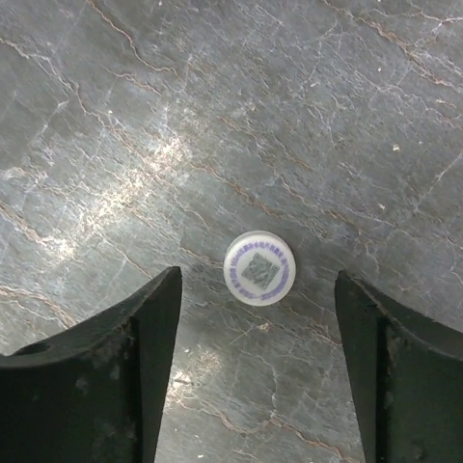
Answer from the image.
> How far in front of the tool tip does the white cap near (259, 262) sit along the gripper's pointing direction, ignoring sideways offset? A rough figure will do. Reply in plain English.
Depth-wise, along the approach, the white cap near (259, 262) lies in front of the fingers by 9 millimeters.
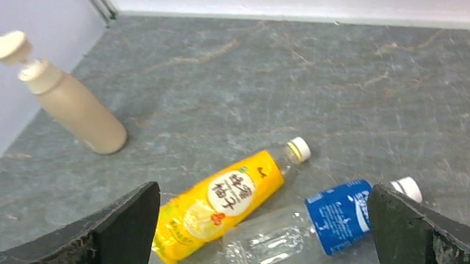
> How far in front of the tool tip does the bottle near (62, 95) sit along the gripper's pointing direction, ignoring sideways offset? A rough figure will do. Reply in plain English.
Depth-wise, along the approach, the bottle near (62, 95) lies in front of the fingers by 284 millimeters.
